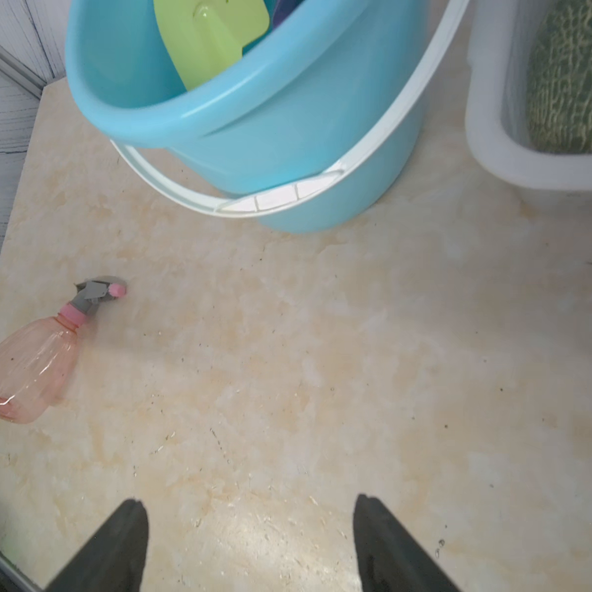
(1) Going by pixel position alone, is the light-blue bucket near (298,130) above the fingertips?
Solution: Yep.
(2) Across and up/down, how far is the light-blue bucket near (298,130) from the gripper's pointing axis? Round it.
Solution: The alignment correction needed for the light-blue bucket near (298,130) in the gripper's own frame is 2 cm to the right and 9 cm up.
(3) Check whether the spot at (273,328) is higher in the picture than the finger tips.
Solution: Yep.
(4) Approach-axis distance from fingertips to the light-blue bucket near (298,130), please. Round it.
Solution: Still 11 cm.
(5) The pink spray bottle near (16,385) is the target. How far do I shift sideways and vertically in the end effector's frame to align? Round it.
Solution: The sideways and vertical offset from the gripper's axis to the pink spray bottle near (16,385) is 27 cm to the left and 14 cm down.
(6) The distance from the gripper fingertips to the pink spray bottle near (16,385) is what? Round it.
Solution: The pink spray bottle near (16,385) is 38 cm away.
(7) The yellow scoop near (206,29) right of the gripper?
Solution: Nope
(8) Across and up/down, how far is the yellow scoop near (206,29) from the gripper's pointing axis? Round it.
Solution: The in-plane displacement from the gripper axis to the yellow scoop near (206,29) amounts to 3 cm to the left and 14 cm up.
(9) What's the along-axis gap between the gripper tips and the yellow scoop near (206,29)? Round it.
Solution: 20 cm from the fingertips.
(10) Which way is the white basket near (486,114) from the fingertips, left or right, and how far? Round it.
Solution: 10 cm to the right, more or less.
